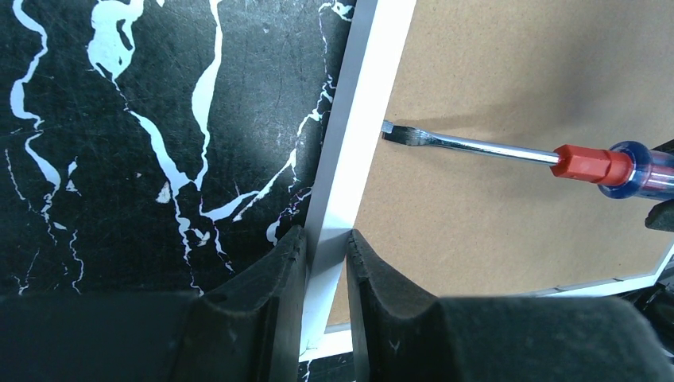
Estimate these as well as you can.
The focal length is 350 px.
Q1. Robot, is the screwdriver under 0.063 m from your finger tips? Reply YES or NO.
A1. NO

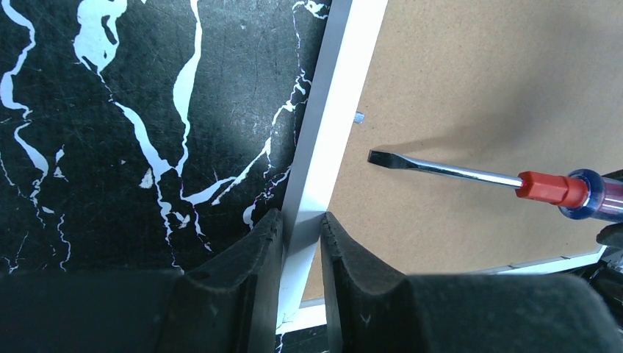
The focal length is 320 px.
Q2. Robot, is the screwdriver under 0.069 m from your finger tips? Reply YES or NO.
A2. NO

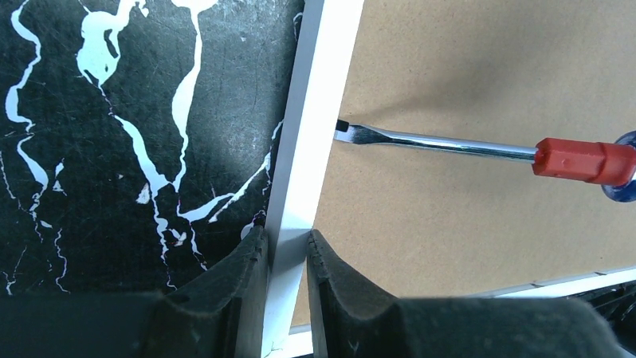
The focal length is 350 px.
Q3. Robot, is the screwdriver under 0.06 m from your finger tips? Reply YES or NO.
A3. NO

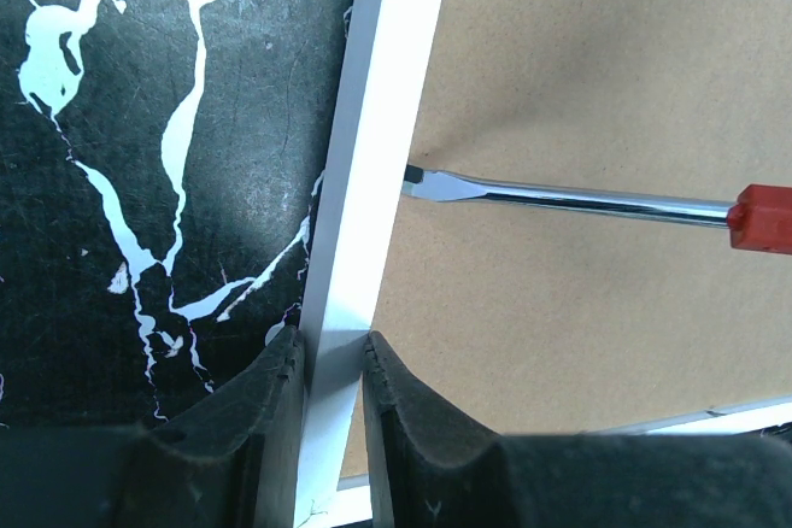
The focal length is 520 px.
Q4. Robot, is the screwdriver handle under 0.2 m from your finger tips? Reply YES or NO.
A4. YES

